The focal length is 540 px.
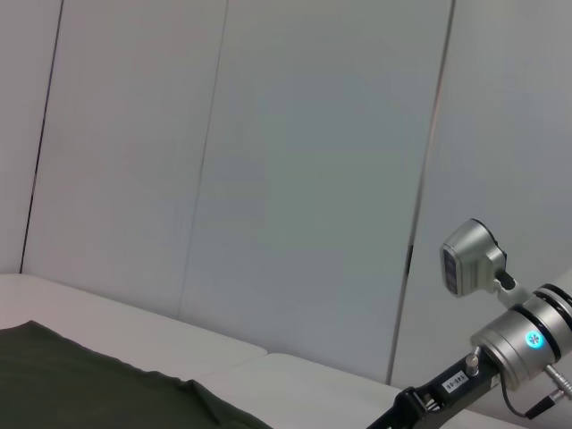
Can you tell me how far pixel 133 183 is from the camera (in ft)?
3.392

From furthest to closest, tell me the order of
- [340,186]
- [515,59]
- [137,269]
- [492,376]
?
[137,269] > [340,186] > [515,59] > [492,376]

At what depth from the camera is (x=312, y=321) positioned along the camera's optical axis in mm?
863

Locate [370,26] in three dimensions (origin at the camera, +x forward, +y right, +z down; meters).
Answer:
(0.834, 0.138, -0.292)

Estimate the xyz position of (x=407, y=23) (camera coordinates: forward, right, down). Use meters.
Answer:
(0.808, 0.189, -0.287)

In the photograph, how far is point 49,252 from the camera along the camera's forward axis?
1119mm

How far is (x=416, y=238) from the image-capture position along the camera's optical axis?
2.600ft

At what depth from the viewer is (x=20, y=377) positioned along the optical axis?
58.4 cm

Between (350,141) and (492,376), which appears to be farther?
(350,141)

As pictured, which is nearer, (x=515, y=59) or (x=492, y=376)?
(x=492, y=376)

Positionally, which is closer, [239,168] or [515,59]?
[515,59]

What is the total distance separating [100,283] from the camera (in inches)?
41.78

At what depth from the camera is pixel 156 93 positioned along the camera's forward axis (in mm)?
1014

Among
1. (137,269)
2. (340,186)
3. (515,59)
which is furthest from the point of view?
(137,269)

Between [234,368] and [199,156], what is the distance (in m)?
0.393

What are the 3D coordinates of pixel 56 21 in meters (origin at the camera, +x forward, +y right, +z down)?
(1.124, -0.455, -0.402)

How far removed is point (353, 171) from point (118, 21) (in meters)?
0.566

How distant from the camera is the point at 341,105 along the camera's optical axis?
85.0 cm

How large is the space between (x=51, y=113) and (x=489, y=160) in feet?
2.797

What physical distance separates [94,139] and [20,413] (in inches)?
26.69

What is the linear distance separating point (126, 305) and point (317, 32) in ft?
1.938

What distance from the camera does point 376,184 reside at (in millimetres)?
820

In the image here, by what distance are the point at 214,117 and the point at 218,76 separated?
7.2 cm
